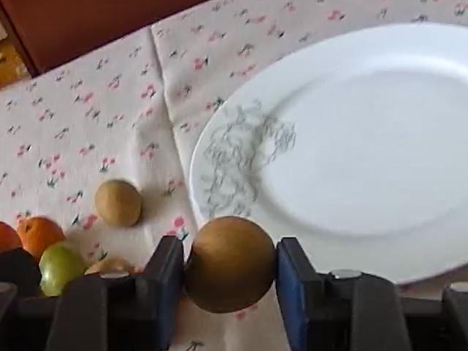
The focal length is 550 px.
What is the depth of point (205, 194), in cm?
28.2
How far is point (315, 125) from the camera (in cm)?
31.4
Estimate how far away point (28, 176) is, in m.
0.381
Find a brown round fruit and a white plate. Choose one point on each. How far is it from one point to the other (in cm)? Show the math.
Brown round fruit: at (231, 263), depth ~ 13.3 cm
White plate: at (389, 146), depth ~ 28.0 cm
Difference in the image plane ~ 8.8 cm
Depth difference = 28.0 - 13.3 = 14.7 cm
Distance = sqrt(difference in the image plane**2 + depth difference**2) = sqrt(8.8**2 + 14.7**2) = 17.1 cm
